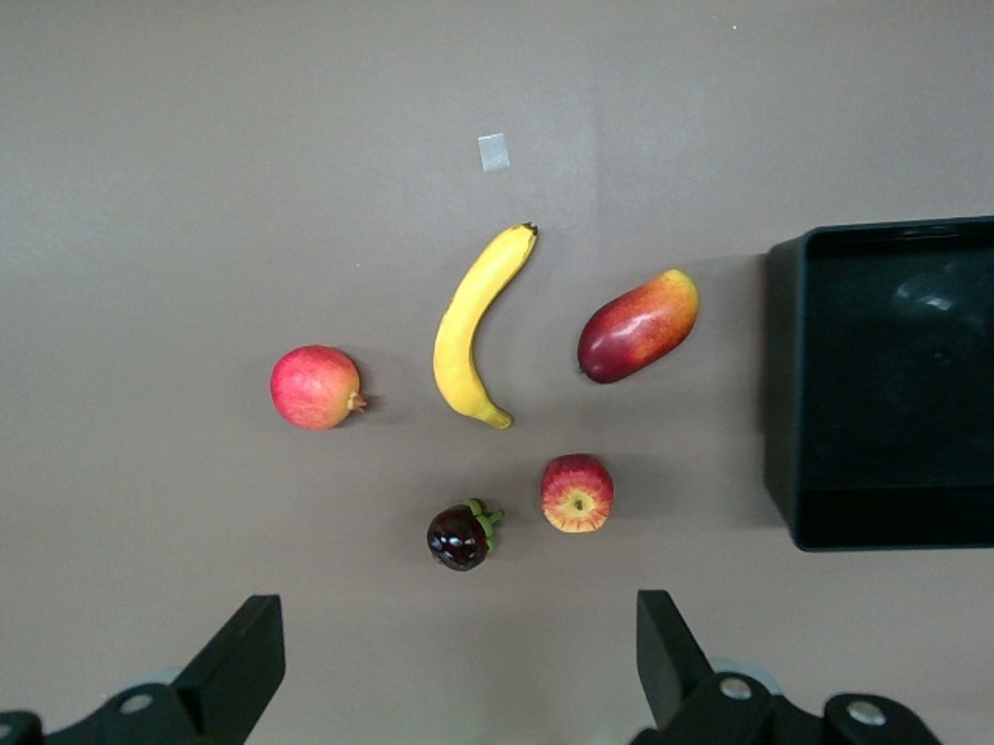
Prompt: Stitching this image onto the right end of a panorama, would the pinkish-red round fruit at column 316, row 379 sit nearer the stitch line than the far edge?
A) no
B) yes
Response: B

Prompt: To pan the camera from the pinkish-red round fruit at column 316, row 379 toward the banana, which way should it turn, left or right?
A) right
B) left
Response: A

Prompt: Which of the banana or the pinkish-red round fruit at column 316, row 379 would a wiper moving upward from the image's bottom border reach sooner?
A) the banana
B) the pinkish-red round fruit
Response: B

